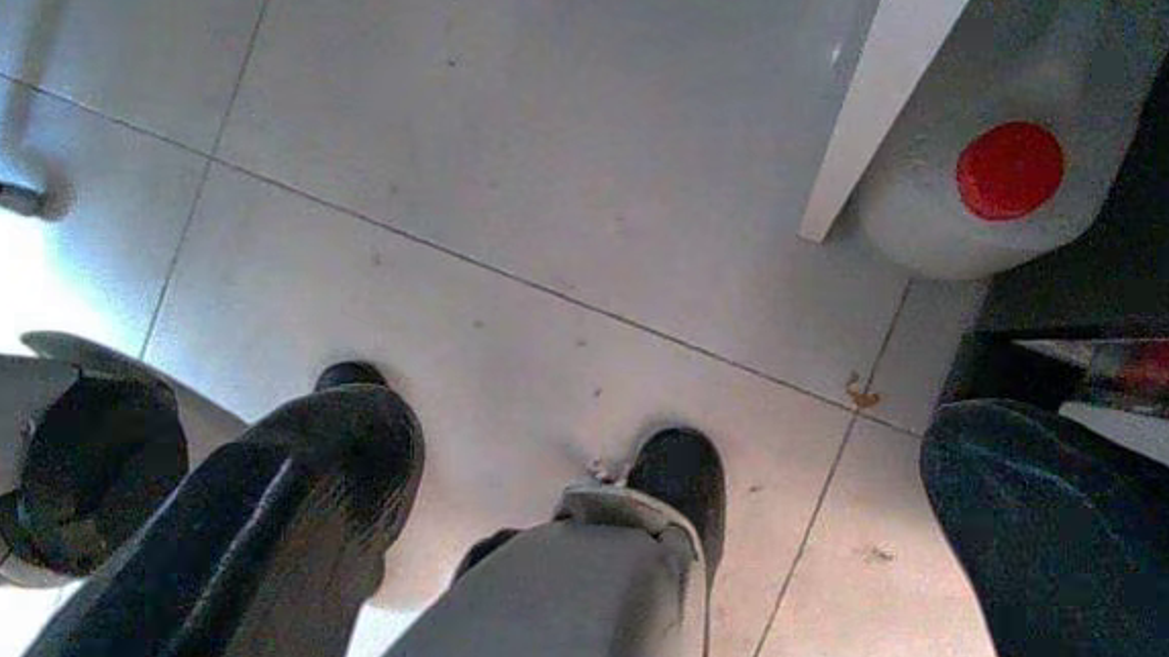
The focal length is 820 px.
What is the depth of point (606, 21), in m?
0.630
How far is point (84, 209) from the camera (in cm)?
72.4
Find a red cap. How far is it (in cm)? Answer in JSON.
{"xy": [1012, 166], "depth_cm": 39.9}
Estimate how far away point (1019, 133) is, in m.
0.400
